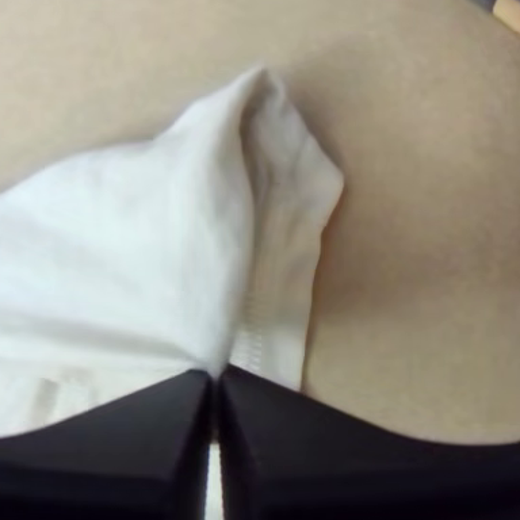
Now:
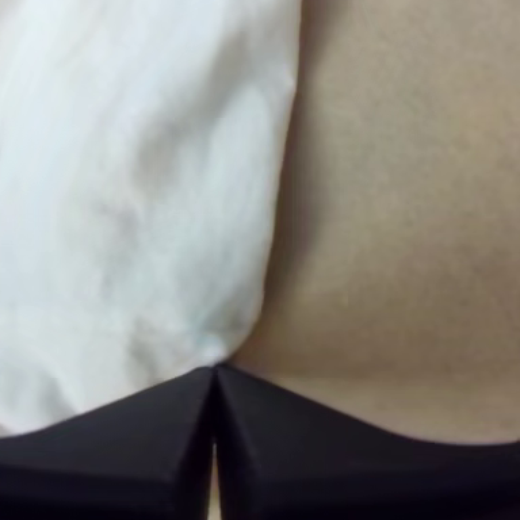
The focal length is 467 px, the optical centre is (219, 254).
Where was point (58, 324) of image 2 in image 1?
out of view
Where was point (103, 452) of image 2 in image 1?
on the gripper
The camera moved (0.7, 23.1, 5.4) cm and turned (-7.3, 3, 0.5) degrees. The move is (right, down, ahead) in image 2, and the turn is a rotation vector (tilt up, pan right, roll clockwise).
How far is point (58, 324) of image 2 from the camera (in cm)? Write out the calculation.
In image 1: out of view, so can't triangulate
Depth ≈ 13.3 cm
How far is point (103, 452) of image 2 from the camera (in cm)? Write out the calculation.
In image 1: it moves with the camera, so can't triangulate
Depth ≈ 5.1 cm
